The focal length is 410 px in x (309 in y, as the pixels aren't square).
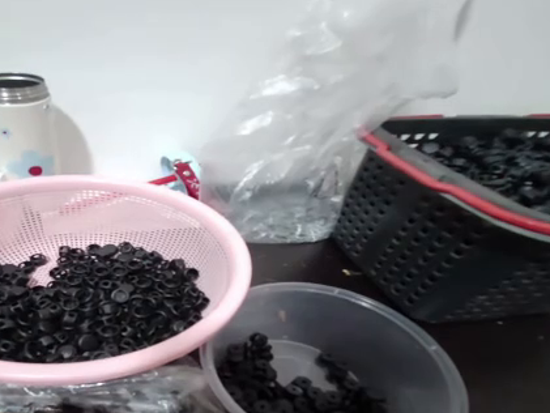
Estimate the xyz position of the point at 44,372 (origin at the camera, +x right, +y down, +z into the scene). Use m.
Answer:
(-0.132, 0.129, 0.204)

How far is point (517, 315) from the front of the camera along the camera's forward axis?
480 millimetres

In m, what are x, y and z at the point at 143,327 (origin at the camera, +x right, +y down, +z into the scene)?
(-0.106, 0.135, 0.321)

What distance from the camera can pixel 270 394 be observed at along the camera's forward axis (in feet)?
0.97

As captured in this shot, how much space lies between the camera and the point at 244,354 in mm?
332

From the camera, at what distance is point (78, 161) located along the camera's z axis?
1.724 ft

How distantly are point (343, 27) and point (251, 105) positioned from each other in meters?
0.10

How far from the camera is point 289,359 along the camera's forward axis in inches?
14.22

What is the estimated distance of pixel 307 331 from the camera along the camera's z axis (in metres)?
0.39

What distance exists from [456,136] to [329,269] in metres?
0.24

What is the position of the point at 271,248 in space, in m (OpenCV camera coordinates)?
(-0.003, 0.068, 0.519)

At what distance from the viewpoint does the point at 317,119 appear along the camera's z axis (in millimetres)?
501

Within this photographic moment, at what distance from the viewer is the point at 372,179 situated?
474 millimetres

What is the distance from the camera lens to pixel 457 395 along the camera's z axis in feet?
0.93

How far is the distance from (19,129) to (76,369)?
1.101 ft
